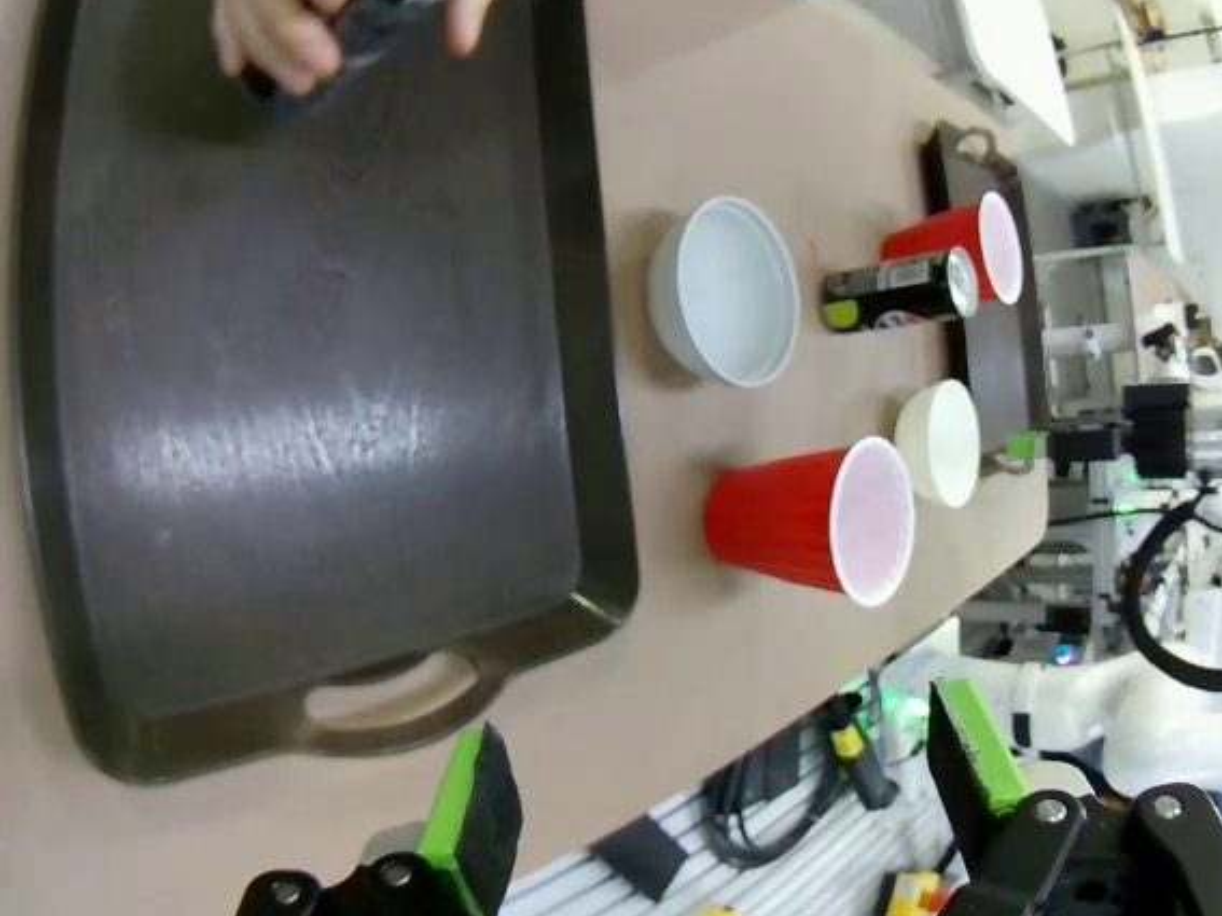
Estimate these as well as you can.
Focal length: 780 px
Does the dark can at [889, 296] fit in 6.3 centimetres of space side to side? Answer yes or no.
Yes.

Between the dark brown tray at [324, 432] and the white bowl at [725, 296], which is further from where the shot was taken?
The white bowl.

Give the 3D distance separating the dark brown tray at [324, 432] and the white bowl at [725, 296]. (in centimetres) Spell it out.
Twenty-seven centimetres.

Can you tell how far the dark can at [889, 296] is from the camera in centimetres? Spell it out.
Fifty-five centimetres.

